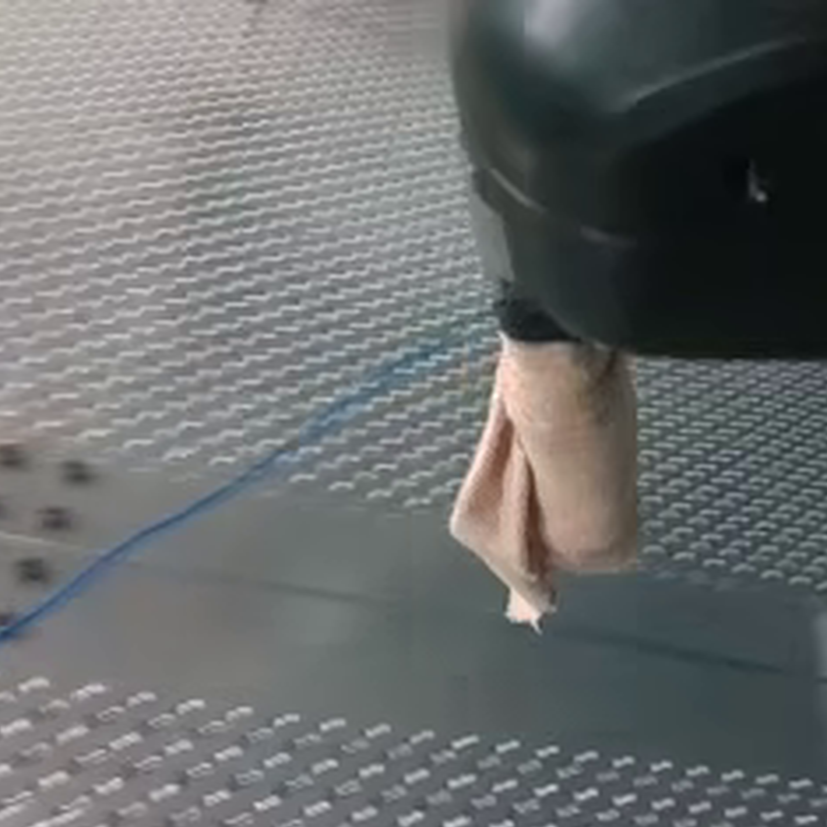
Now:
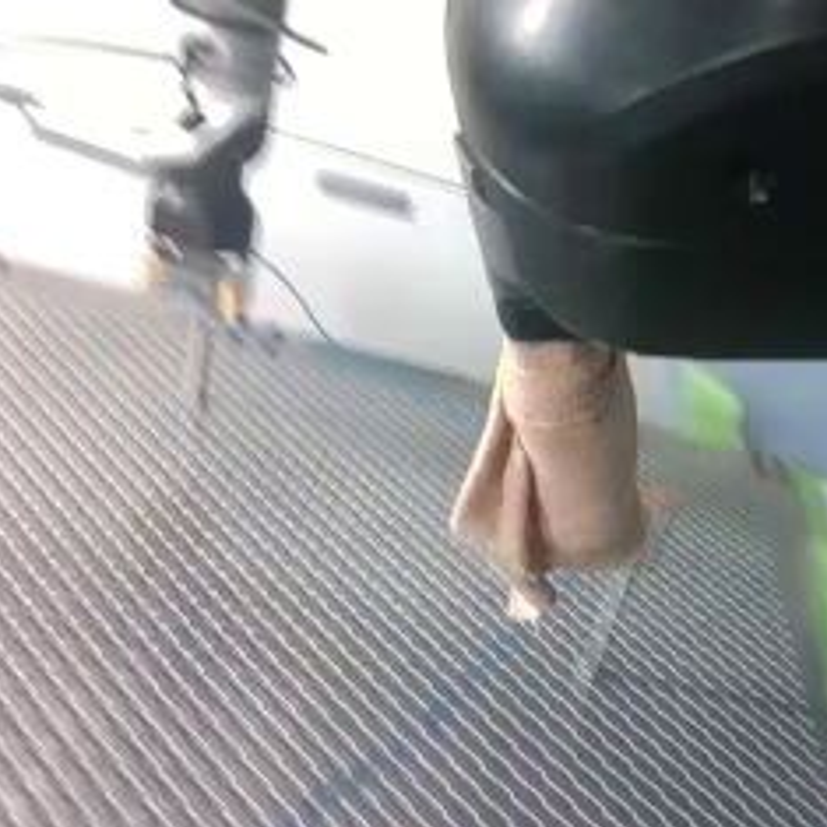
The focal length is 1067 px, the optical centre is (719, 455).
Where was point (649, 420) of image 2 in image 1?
hidden
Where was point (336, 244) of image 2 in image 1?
out of view
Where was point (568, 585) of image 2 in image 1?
hidden
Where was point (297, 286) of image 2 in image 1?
out of view
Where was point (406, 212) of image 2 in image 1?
out of view
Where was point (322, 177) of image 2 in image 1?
out of view
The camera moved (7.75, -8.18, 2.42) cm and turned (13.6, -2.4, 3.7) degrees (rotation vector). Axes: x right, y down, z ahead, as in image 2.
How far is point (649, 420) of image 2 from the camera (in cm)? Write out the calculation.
Same point in image 1: hidden, so can't triangulate
Estimated depth: about 117.2 cm
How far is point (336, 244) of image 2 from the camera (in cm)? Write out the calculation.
Same point in image 1: out of view, so can't triangulate
Estimated depth: about 130.0 cm
